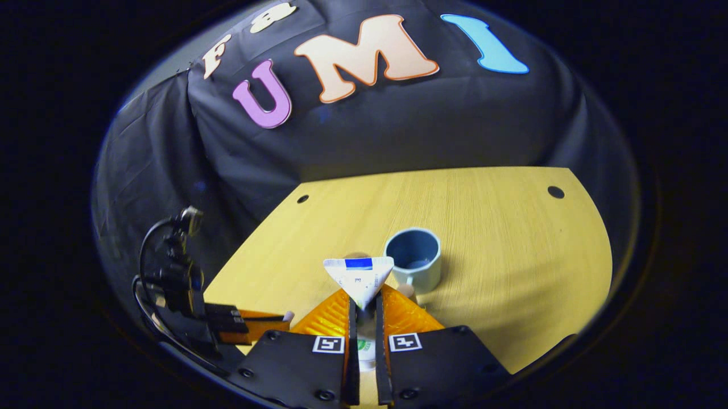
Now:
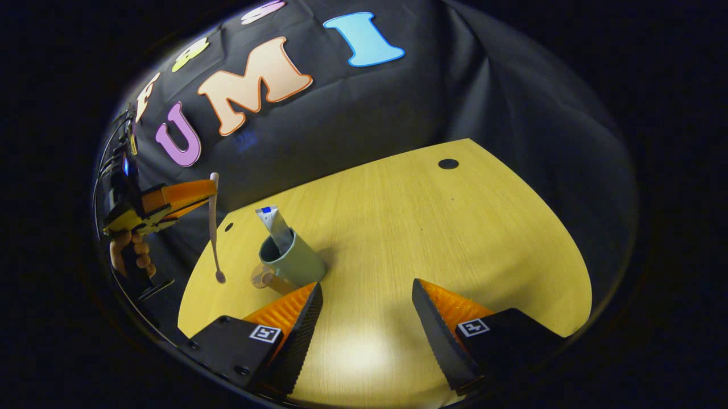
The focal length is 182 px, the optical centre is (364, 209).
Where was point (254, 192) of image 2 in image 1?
[342, 169]
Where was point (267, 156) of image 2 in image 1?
[370, 134]
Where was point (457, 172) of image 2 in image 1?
[563, 203]
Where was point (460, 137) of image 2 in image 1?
[561, 166]
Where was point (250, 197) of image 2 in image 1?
[334, 173]
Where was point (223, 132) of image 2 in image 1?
[324, 98]
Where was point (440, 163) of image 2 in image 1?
[549, 189]
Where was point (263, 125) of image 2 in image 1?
[374, 101]
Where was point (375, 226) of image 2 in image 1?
[495, 241]
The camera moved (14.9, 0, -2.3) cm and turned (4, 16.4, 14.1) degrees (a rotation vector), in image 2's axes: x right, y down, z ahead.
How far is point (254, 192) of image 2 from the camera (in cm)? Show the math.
In image 1: (342, 169)
Lens distortion: too large to triangulate
Estimated depth ≈ 65.6 cm
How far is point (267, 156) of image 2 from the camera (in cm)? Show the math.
In image 1: (370, 134)
Lens distortion: too large to triangulate
Estimated depth ≈ 56.0 cm
